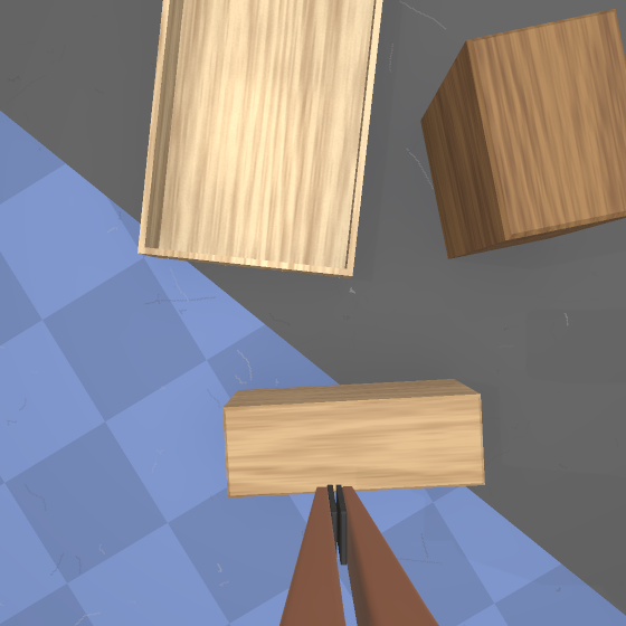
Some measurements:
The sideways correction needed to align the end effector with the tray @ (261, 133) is 2.7 centimeters left.
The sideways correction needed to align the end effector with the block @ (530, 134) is 5.9 centimeters right.
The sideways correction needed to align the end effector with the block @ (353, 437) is 0.9 centimeters right.
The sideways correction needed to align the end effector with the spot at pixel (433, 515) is 4.9 centimeters right.
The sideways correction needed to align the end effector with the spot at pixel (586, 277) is 11.6 centimeters right.
